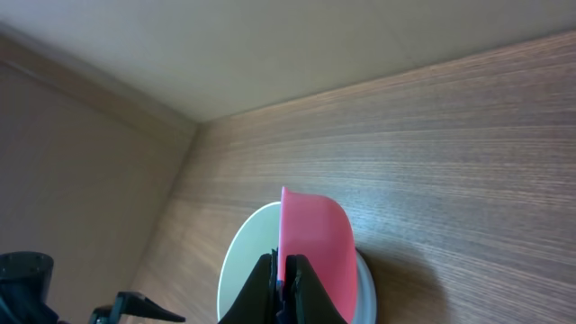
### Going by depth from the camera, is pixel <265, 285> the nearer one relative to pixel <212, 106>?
yep

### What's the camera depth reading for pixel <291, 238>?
10.4 cm

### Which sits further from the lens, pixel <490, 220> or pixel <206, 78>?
pixel <206, 78>

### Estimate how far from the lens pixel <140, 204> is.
91.2 cm

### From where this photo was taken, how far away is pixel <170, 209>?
90.3 cm

